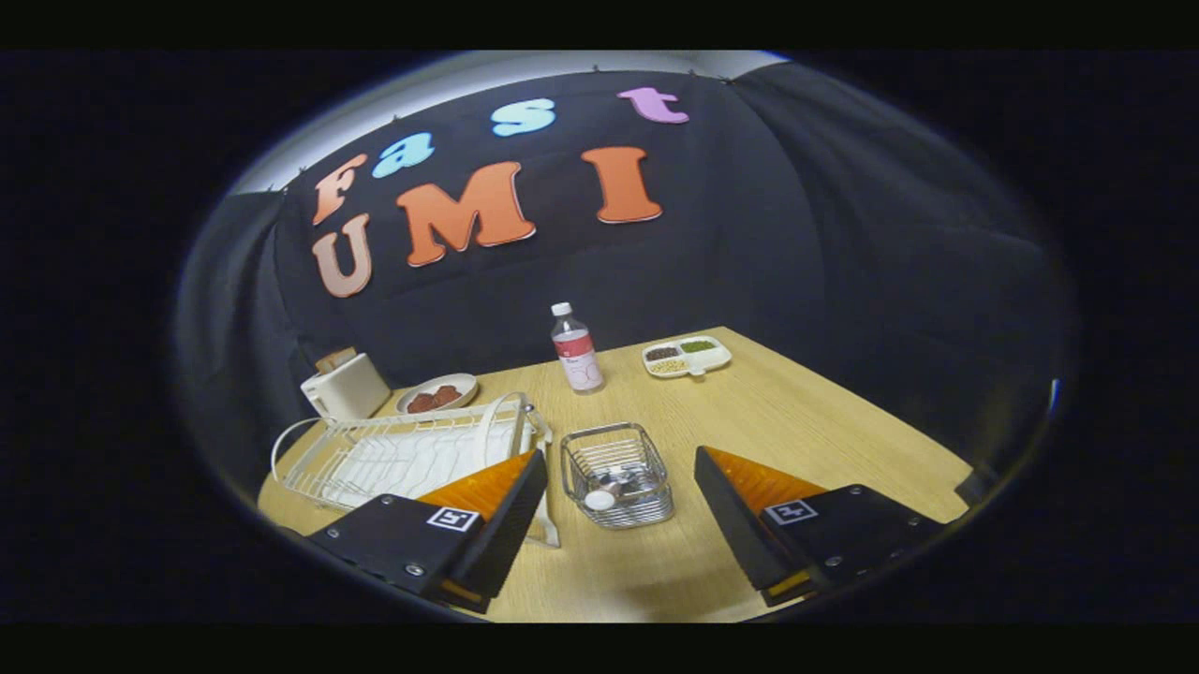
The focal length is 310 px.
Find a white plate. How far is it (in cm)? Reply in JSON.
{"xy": [464, 382], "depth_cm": 63.8}
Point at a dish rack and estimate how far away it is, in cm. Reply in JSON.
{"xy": [397, 455], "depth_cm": 38.2}
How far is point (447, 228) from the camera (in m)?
0.610
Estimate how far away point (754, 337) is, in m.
0.748
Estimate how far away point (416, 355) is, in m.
0.715
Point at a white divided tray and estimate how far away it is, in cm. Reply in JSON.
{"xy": [688, 363], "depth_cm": 51.6}
